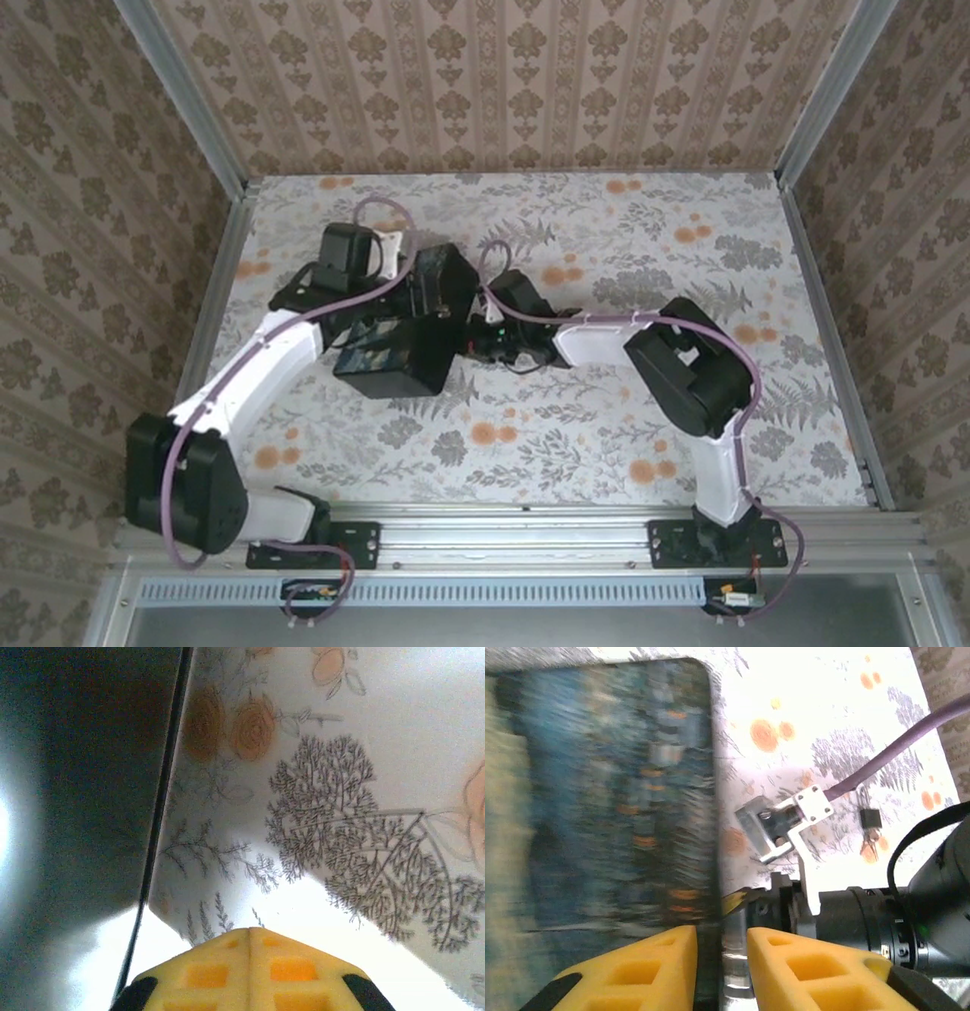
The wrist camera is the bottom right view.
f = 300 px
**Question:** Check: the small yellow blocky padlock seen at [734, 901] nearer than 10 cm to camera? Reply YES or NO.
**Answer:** NO.

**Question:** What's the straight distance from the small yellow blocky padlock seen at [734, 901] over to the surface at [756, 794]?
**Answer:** Estimated: 15.6 cm.

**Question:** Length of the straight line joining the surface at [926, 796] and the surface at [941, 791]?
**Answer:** Roughly 6.2 cm.

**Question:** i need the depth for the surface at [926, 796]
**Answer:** Maybe 53.2 cm.

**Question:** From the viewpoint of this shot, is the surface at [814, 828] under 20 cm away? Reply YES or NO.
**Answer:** NO.

